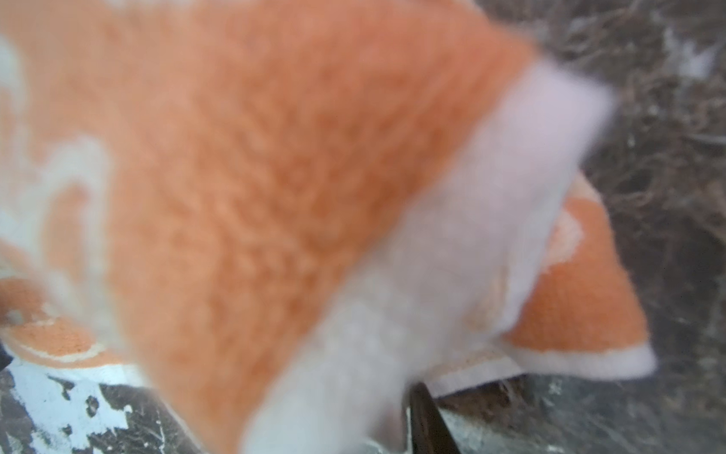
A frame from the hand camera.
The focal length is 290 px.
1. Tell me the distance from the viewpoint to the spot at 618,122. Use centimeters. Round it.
About 7 cm.
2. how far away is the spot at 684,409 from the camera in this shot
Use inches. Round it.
About 3 in.
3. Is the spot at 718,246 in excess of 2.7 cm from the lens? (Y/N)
Y.
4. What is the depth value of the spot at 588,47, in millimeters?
About 69 mm.
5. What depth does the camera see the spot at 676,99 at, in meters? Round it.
About 0.07 m.
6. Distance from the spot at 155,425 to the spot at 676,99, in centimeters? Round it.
About 23 cm.
